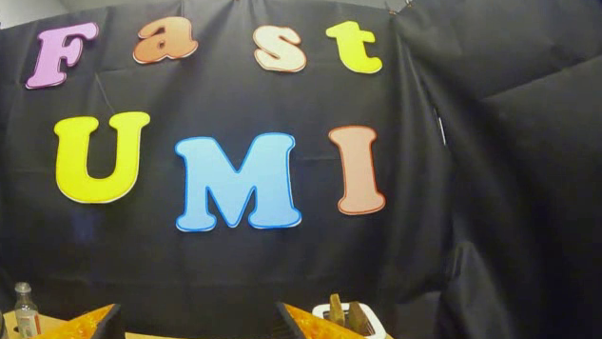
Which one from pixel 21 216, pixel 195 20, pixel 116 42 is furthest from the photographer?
pixel 195 20

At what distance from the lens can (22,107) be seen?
71.2 cm

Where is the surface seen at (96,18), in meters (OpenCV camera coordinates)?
(-0.745, -0.716, 0.875)

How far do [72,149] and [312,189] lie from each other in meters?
0.758

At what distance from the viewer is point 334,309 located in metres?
0.504

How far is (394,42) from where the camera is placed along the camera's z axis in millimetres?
1184

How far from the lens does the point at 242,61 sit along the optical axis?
0.978m

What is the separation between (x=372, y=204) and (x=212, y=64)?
734mm

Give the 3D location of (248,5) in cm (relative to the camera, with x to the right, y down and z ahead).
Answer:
(-15.5, -75.8, 107.1)

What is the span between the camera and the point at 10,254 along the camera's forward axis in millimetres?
603

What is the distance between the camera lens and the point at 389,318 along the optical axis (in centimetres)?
90.8

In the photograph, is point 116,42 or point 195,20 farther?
point 195,20

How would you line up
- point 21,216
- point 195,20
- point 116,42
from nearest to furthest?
1. point 21,216
2. point 116,42
3. point 195,20

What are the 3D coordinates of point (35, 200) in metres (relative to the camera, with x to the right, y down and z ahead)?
(-0.802, 0.105, 0.670)

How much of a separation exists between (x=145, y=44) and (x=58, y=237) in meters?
0.817

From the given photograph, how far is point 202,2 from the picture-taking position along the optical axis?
3.350ft

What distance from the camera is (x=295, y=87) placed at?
3.274 feet

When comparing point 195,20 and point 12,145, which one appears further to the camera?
point 195,20

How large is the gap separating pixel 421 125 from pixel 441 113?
9.6 cm

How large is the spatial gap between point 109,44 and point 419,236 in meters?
1.327

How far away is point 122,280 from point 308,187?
636 mm

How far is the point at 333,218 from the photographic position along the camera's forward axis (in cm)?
91.3
